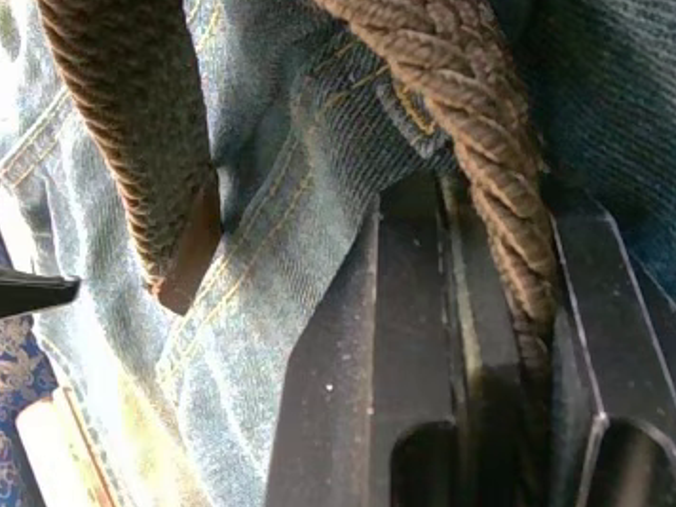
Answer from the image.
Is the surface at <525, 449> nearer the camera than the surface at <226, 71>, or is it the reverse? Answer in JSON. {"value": "surface at <525, 449>"}
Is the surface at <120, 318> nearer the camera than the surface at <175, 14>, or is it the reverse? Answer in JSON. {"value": "surface at <175, 14>"}
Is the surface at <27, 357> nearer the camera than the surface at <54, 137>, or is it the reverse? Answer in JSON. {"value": "surface at <54, 137>"}
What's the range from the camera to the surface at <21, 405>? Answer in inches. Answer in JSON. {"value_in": 21.7}
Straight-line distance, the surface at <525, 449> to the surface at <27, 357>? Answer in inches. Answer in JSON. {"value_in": 22.0}
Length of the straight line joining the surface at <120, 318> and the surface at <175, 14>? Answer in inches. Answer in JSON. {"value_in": 6.9}
